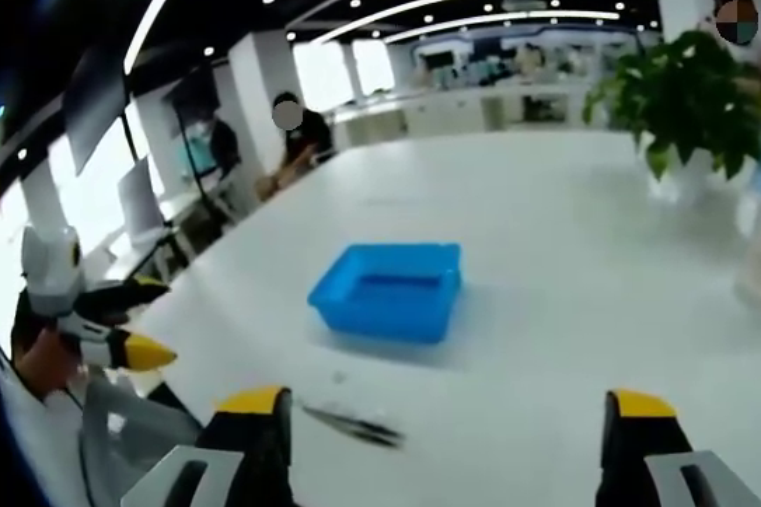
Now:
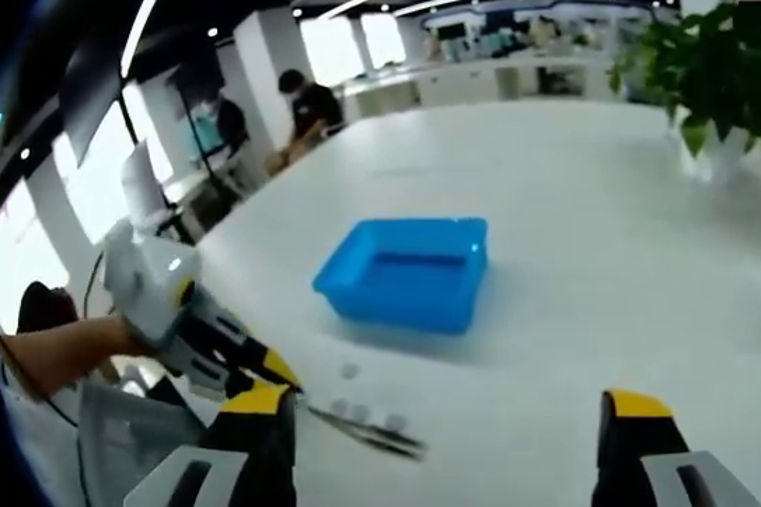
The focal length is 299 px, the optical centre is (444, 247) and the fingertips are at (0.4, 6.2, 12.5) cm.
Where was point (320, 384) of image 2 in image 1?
[312, 388]
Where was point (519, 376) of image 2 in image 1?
[491, 378]
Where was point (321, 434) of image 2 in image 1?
[315, 431]
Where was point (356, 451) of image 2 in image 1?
[347, 445]
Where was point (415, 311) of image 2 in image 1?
[399, 323]
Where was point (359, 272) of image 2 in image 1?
[349, 290]
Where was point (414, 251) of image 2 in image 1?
[397, 273]
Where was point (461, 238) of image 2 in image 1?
[438, 262]
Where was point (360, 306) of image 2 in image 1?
[350, 319]
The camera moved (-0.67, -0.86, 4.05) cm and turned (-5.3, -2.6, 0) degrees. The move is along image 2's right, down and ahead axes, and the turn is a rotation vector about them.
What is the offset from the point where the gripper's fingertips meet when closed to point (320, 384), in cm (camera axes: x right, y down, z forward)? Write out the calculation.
In image 1: (312, 388)
Lens distortion: too large to triangulate
Depth by eye ≈ 25.7 cm
Right of the camera ≈ -12.4 cm
Down from the camera ≈ 13.6 cm
From the fingertips = (right, down, depth) − fingertips = (-12.4, 13.6, 25.7) − (0.4, 6.2, 12.5) = (-12.8, 7.4, 13.2) cm
Is that point where the fingertips would close? no
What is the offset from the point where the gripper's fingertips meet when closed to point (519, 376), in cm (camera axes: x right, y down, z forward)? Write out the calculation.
In image 1: (491, 378)
Lens distortion: small
Without the rotation = (491, 378) rotated by (5.3, 2.6, 0) degrees = (503, 347)
Disparity in y = 347 − 376 = -29 px
Pixels from centre = 347 − 247 = 100 px
Depth = (focal length × move down − pixels from centre × move ahead) / disparity = (299 × (-0.86) − 100 × 4.05) / (-29) = (-257.14 − 405) / (-29) = -662.14 / (-29) = 22.8 cm
Right of the camera ≈ 6.3 cm
Down from the camera ≈ 10.7 cm
From the fingertips = (right, down, depth) − fingertips = (6.3, 10.7, 22.8) − (0.4, 6.2, 12.5) = (5.9, 4.5, 10.3) cm
Is that point where the fingertips would close? no
